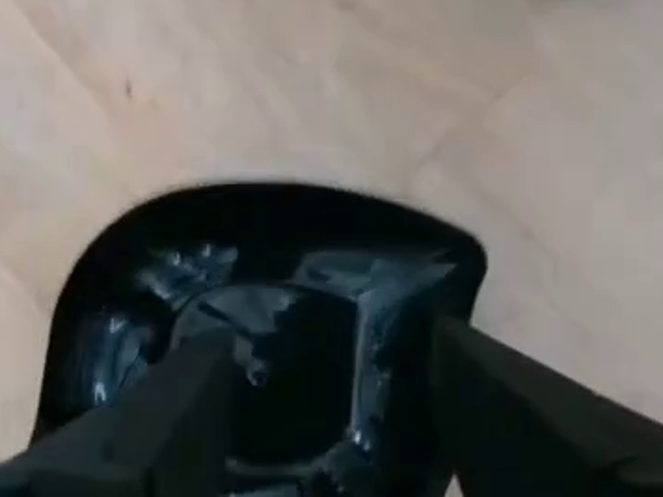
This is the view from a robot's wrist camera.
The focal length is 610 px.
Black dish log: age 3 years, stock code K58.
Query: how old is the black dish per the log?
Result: The log puts the black dish at 3 years old.
Query: Work out how far point 311,127 is from the camera's viewpoint.
Result: Approx. 17.0 cm.
Query: Find the distance between the mini plate at 263,369 and the camera.
Result: Approx. 14.2 cm.
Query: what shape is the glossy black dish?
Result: It's roughly square with rounded corners.
Query: I'd like to know the distance between the mini plate at 263,369 and point 421,386.
Result: Approx. 3.7 cm.
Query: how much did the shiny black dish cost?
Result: Can't tell the price of the dish from a photo.
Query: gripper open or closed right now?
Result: Open, fingers apart
